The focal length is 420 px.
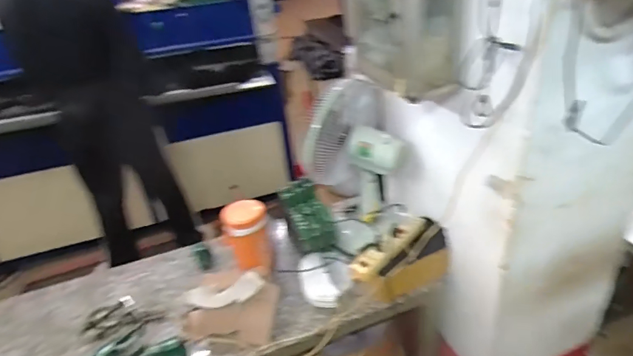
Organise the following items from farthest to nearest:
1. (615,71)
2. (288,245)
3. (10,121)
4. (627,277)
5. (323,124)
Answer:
(10,121) → (627,277) → (288,245) → (323,124) → (615,71)

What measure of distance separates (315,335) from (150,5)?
78.30 inches

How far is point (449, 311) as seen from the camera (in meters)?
1.349

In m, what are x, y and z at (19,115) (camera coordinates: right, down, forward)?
(-1.469, -0.312, 2.232)

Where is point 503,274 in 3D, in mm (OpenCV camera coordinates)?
(477, 246, 1042)

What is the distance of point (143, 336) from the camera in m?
1.325

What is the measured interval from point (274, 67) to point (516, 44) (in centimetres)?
183.7

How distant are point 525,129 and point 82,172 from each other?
197.6 cm

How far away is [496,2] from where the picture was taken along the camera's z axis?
0.735m

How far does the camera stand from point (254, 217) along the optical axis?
4.432ft

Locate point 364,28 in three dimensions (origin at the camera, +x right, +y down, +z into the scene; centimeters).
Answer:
(12.3, -37.7, 105.0)

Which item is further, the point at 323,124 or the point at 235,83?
the point at 235,83

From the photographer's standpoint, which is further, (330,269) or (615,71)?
(330,269)

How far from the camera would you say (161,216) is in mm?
2565

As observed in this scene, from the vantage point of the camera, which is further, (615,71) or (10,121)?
(10,121)

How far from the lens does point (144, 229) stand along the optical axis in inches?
97.72

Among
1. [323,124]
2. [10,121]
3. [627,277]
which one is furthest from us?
[10,121]

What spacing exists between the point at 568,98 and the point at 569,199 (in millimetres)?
385

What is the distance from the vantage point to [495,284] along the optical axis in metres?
1.077

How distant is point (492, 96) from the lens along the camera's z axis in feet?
2.648

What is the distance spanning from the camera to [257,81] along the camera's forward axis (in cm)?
235.8

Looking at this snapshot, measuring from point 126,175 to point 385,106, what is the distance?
1481 mm

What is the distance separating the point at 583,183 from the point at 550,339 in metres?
0.572
